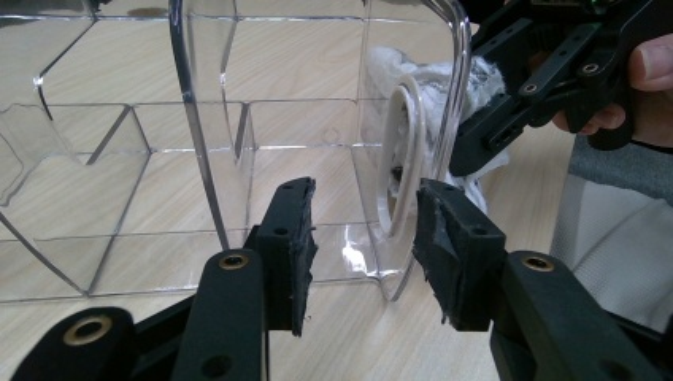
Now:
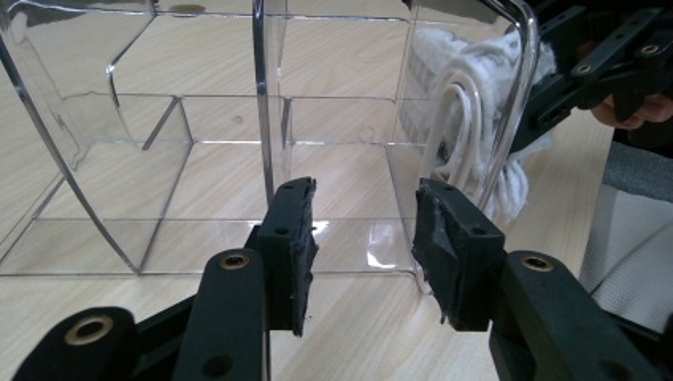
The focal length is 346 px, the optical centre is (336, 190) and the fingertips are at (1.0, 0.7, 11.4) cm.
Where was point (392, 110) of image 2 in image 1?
[355, 110]
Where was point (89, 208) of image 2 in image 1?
[16, 233]
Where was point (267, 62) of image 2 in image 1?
[194, 70]
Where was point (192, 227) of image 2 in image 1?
[149, 242]
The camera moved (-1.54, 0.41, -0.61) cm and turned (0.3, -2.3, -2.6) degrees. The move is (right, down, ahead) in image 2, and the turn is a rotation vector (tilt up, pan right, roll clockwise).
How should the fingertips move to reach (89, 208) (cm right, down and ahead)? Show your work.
Match in image 1: (16, 233)
Lens distortion: small
With the camera's turn undone = (16, 233) rotated by (-0.3, 2.3, 2.6) degrees = (39, 220)
Disparity in x = 39 − 89 = -50 px
Pixels from centre = 39 − 336 = -297 px
Depth = (focal length × move right − pixels from centre × move ahead) ÷ disparity = (346 × (-1.54) − (-297) × (-0.61)) ÷ (-50) = (-532.84 − 181.17) ÷ (-50) = -714.01 ÷ (-50) = 14.3 cm
Right of the camera = (x − centre x) × depth ÷ focal length = (89 − 336) × 14.3 ÷ 346 = -10.2 cm
Down from the camera = (y − centre y) × depth ÷ focal length = (208 − 190) × 14.3 ÷ 346 = 0.7 cm
From the fingertips = (right, down, depth) − fingertips = (-10.2, 0.7, 14.3) − (1.0, 0.7, 11.4) = (-11.2, 0.0, 2.9) cm
Between the fingers? no
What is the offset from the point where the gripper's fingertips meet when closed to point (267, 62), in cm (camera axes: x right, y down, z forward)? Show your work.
Match in image 1: (194, 70)
Lens distortion: small
With the camera's turn undone = (194, 70) rotated by (-0.3, 2.3, 2.6) degrees = (216, 68)
Disparity in x = 216 − 267 = -51 px
Pixels from centre = 216 − 336 = -120 px
Depth = (focal length × move right − pixels from centre × move ahead) ÷ disparity = (346 × (-1.54) − (-120) × (-0.61)) ÷ (-51) = (-532.84 − 73.2) ÷ (-51) = -606.04 ÷ (-51) = 11.9 cm
Right of the camera = (x − centre x) × depth ÷ focal length = (267 − 336) × 11.9 ÷ 346 = -2.4 cm
Down from the camera = (y − centre y) × depth ÷ focal length = (62 − 190) × 11.9 ÷ 346 = -4.4 cm
From the fingertips = (right, down, depth) − fingertips = (-2.4, -4.4, 11.9) − (1.0, 0.7, 11.4) = (-3.4, -5.1, 0.5) cm
Between the fingers? no
